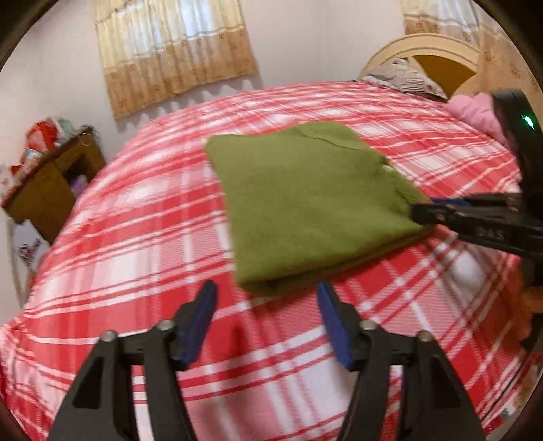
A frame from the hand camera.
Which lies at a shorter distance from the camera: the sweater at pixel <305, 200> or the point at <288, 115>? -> sweater at pixel <305, 200>
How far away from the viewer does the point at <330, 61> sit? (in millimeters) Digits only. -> 1672
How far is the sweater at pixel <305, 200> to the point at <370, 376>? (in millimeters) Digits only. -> 163
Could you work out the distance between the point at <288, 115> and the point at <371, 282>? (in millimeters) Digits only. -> 540
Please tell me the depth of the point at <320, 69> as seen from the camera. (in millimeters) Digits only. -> 1728
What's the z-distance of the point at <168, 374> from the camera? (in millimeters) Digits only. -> 50
